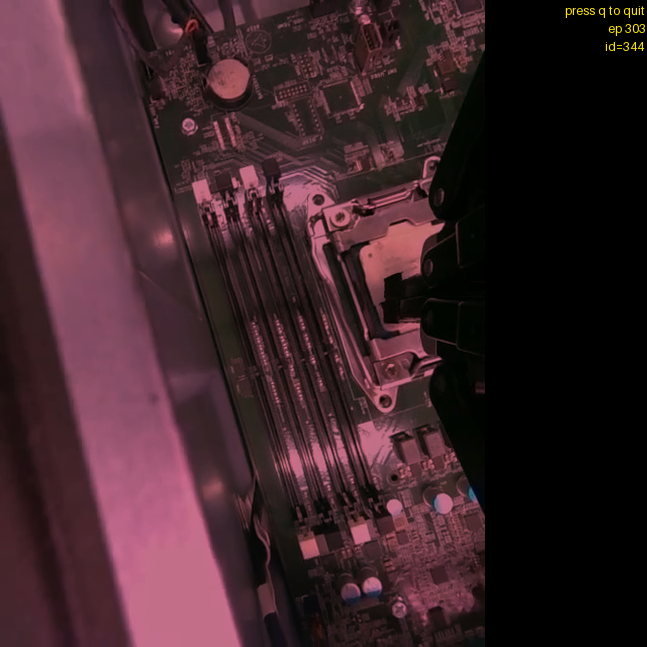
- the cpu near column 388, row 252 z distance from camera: 17.4 cm
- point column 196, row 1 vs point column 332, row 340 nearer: point column 332, row 340
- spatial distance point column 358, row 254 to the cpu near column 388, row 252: 1.3 cm
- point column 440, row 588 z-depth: 16.8 cm
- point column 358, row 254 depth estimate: 17.6 cm
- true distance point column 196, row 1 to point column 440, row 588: 31.1 cm
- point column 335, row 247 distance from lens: 17.8 cm
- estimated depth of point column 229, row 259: 18.1 cm
